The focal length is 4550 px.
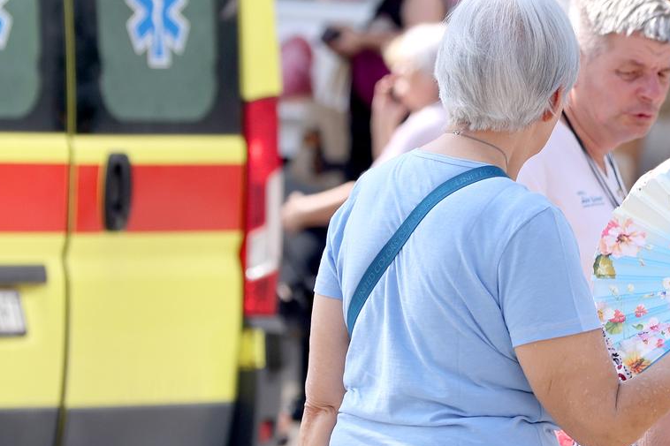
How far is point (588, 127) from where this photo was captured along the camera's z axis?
846 centimetres

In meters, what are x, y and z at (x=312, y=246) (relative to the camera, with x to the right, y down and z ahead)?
(-0.08, 0.09, 16.58)

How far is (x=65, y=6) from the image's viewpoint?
38.5 ft

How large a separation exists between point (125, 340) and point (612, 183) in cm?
325

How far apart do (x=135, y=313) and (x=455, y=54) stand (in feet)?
17.9

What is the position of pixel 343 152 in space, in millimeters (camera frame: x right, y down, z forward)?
(40, -340, 21919)

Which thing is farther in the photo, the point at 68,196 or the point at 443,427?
the point at 68,196

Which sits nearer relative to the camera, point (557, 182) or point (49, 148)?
point (557, 182)

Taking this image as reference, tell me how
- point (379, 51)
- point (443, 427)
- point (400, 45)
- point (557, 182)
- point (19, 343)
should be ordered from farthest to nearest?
point (379, 51)
point (400, 45)
point (19, 343)
point (557, 182)
point (443, 427)

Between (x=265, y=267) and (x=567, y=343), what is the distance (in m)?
6.25

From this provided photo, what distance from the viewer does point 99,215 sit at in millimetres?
11596

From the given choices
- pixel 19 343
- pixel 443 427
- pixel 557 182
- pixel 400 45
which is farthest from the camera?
pixel 400 45

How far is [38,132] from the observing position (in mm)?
11499

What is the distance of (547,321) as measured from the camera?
19.6 ft

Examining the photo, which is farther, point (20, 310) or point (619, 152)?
point (619, 152)

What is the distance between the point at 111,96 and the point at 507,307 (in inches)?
233

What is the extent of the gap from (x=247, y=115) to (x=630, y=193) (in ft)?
18.7

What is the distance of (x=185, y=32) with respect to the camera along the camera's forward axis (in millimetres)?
12196

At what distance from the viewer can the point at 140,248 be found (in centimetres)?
1173

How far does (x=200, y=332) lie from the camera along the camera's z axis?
1198 centimetres

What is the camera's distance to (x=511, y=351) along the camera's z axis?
607 cm

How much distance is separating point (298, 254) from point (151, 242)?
15.8 feet

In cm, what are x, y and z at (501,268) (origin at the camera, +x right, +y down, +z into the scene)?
(22, 6, 602)
